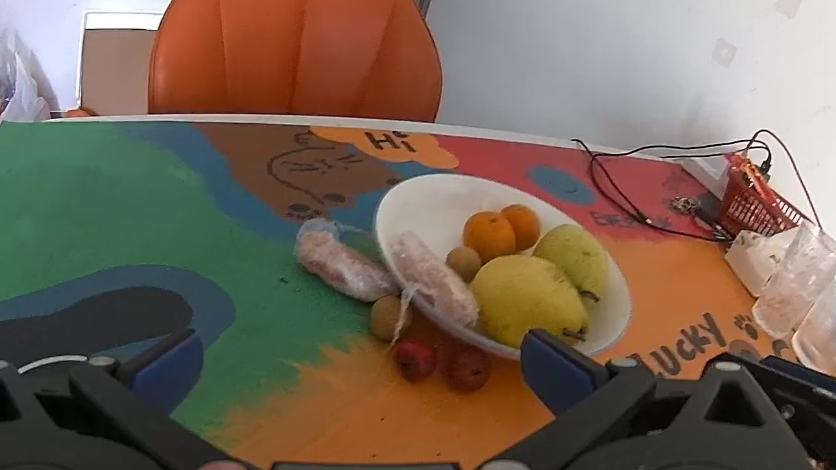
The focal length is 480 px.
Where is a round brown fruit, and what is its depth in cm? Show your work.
Location: (386, 311)
Endpoints: (375, 301), (398, 335)
Size in pixels = sqrt((398 - 375)^2 + (335 - 301)^2) = 41 px
Actual size ≈ 2.5 cm
Depth = focal length * actual size / size in pixels = 480 * 2.5 / 41 = 29.3 cm
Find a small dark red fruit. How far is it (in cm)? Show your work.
Location: (415, 358)
Endpoints: (394, 354), (435, 368)
Size in pixels = sqrt((435 - 394)^2 + (368 - 354)^2) = 43 px
Actual size ≈ 2.5 cm
Depth = focal length * actual size / size in pixels = 480 * 2.5 / 43 = 27.9 cm
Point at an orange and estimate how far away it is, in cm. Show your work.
Location: (487, 232)
Endpoints: (464, 243), (512, 227)
Size in pixels = sqrt((512 - 464)^2 + (243 - 227)^2) = 51 px
Actual size ≈ 3.9 cm
Depth = focal length * actual size / size in pixels = 480 * 3.9 / 51 = 36.7 cm
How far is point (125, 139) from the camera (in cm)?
41.8
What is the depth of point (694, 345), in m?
0.353
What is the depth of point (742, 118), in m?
0.751
